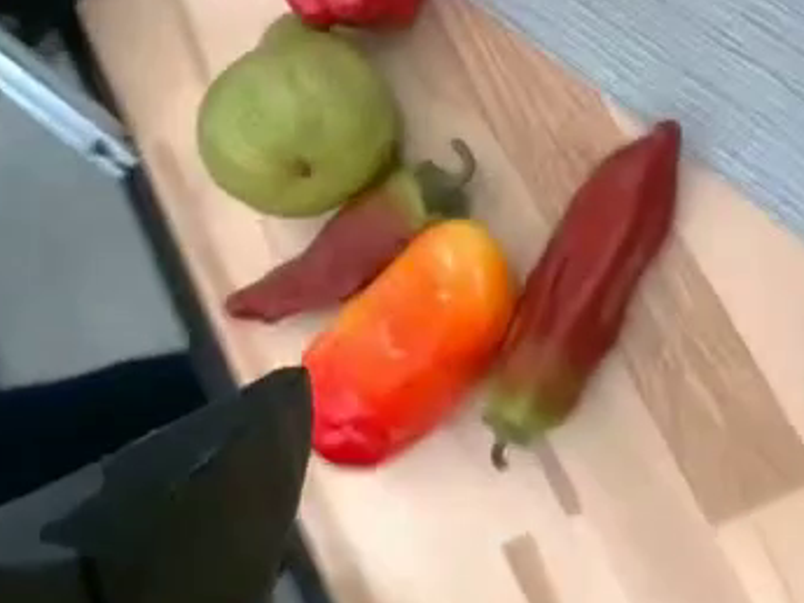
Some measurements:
left shift needed to align gripper with the orange pepper at (407, 340)?
Yes.

fingertips to the dark red pepper at (587, 276), forward component along the tool axis only?
6.4 in.

Sideways distance, fingertips to the pear at (295, 122)?
3.5 in left.

Compared with the jaws, is the dark red pepper at (587, 276) on the left or the right?
Right.

